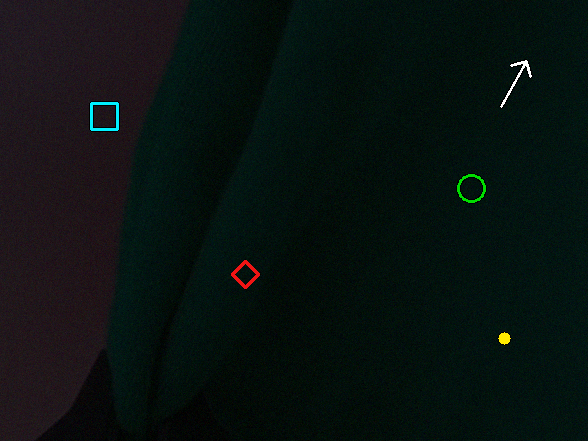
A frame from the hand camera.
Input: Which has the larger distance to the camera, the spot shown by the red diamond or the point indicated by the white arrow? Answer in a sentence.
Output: I think the point indicated by the white arrow.
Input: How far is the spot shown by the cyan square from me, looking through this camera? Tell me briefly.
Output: About 245 mm from the camera.
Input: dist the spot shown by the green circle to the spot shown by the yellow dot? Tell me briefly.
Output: Roughly 41 mm in a straight line.
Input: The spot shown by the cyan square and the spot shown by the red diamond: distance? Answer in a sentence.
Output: The distance is about 151 mm.
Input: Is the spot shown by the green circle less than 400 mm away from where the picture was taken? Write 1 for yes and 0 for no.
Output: 1
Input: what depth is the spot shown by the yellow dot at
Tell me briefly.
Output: 203 mm or so.
